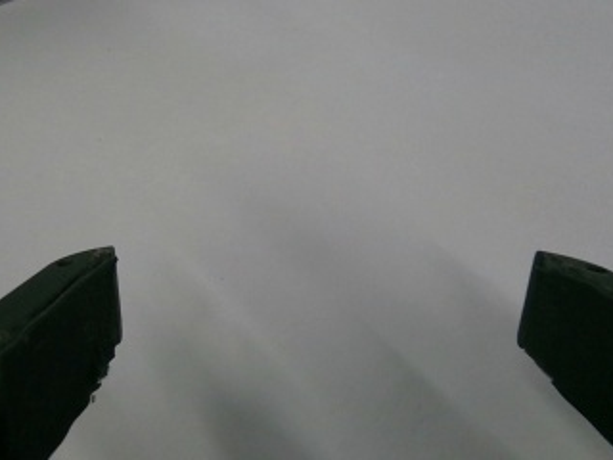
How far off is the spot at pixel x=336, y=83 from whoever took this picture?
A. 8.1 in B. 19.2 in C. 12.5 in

A

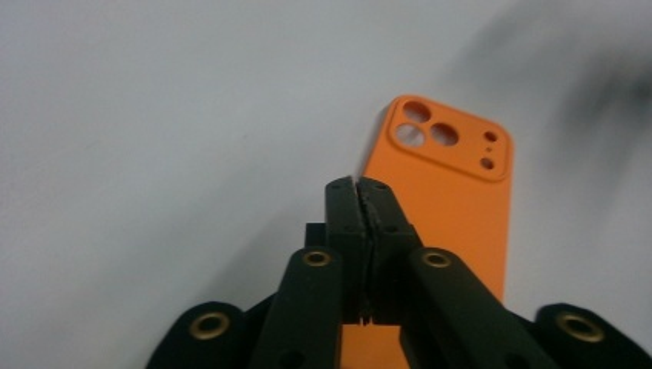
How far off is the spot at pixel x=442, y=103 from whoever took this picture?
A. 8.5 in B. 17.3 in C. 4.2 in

A

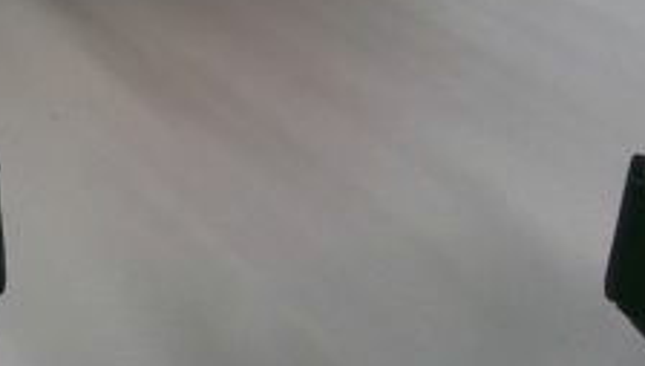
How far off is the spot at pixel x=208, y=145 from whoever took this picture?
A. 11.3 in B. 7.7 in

B

